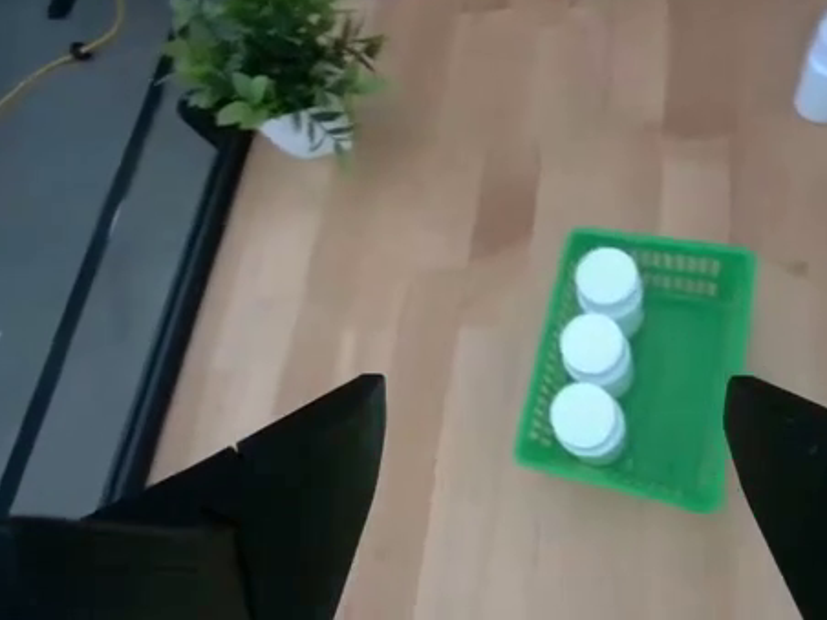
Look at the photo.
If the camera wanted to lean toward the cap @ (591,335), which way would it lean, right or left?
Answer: Right
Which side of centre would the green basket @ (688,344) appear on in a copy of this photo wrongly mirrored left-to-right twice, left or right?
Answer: Right
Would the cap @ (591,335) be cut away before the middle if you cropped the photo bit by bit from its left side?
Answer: No
